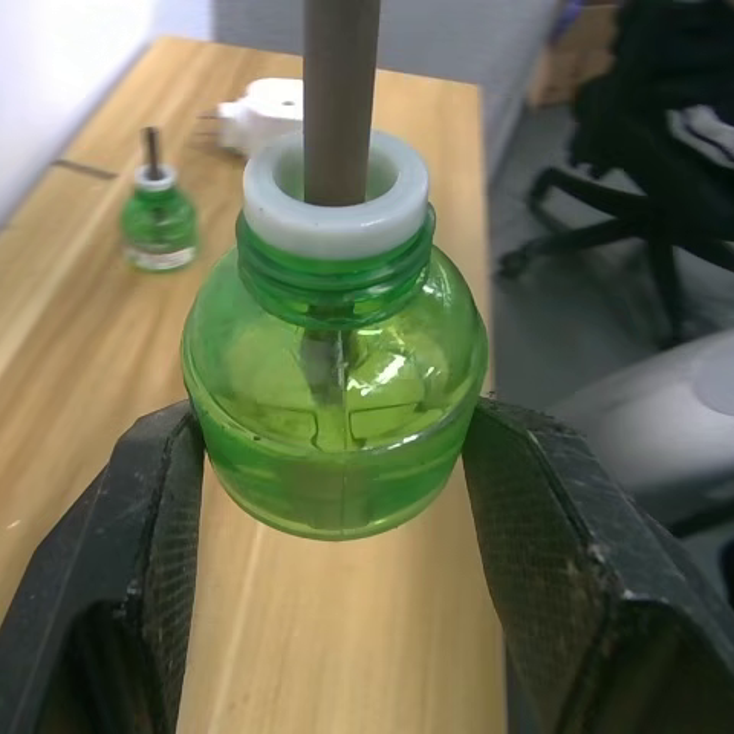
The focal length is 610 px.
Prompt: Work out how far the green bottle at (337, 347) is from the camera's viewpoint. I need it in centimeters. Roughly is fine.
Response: 8 cm from the camera.

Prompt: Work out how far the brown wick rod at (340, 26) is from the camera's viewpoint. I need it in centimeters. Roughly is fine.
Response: 6 cm from the camera.

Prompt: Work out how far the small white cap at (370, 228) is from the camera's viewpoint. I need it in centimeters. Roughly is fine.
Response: 7 cm from the camera.

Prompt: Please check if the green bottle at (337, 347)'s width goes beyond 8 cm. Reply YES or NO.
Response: NO

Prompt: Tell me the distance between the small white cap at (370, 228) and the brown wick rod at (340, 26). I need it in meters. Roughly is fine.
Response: About 0.02 m apart.

